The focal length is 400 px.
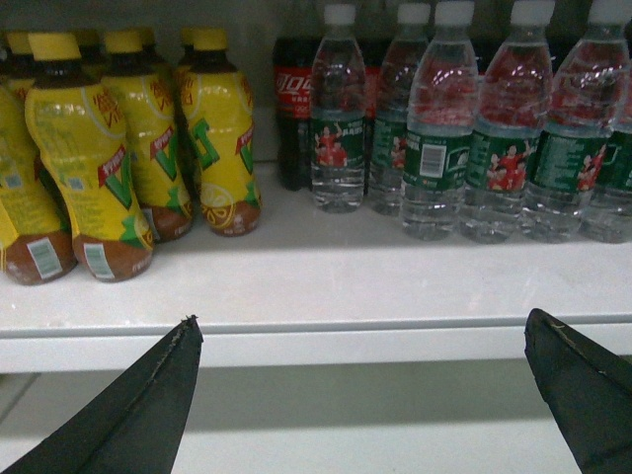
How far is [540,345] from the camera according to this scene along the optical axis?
9.3 cm

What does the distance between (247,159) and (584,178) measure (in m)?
0.33

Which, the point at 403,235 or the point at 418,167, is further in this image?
the point at 403,235

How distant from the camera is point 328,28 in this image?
1.325ft

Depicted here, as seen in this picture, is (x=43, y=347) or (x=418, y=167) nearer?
(x=43, y=347)

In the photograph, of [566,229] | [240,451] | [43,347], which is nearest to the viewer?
[43,347]

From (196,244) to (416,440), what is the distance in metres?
0.36

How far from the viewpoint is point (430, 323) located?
32.8 cm

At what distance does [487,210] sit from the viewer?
15.96 inches

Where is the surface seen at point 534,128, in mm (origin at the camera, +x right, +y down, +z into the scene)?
(192, -112, 360)

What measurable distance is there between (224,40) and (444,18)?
0.648 feet

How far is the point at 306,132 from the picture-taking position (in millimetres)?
489

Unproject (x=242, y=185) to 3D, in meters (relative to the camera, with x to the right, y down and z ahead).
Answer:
(-0.087, -0.067, 0.411)

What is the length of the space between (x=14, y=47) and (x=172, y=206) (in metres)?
0.18

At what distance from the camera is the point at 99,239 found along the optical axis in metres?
0.34

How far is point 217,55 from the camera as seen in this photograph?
0.36 metres

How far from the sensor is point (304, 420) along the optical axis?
1.693 feet
